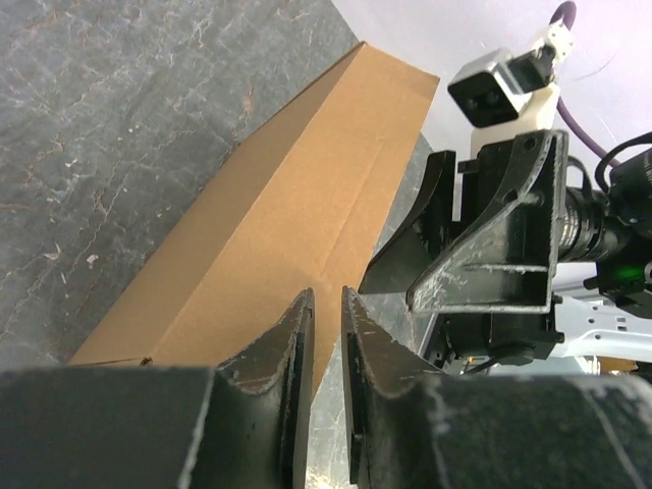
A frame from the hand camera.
Going by depth from the camera, is pixel (411,402) the nearer one relative to pixel (587,57)?
=> yes
Estimate depth: pixel (581,26).
=> 0.519 meters from the camera.
What depth does the camera see pixel (137,192) at?
=> Estimated at 0.334 meters.
If I drew a straight line from pixel (587,57) to pixel (495,188), how long would it be?
=> Roughly 0.433 meters.
How far back from the lens is pixel (495,188)?
=> Looks like 0.256 meters.
Depth to pixel (149,132), please.
=> I'd say 0.353 meters.
Depth to pixel (161,105), please.
=> 0.367 meters from the camera.
If I drew a straight line from pixel (581,26) to pixel (411,402), how long would it be?
=> The distance is about 0.649 meters.
